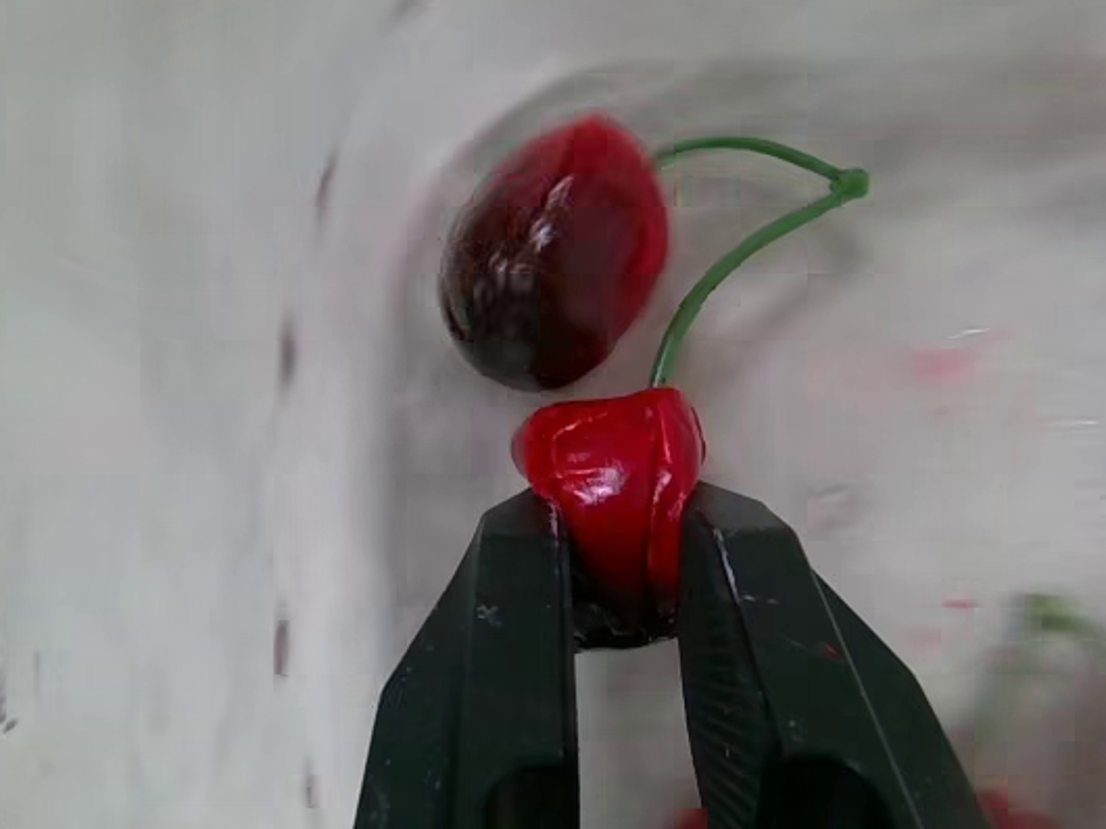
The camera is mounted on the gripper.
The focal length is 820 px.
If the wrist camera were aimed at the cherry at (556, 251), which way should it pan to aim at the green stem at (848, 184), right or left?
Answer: right
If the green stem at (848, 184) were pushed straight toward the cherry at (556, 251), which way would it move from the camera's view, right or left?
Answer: left
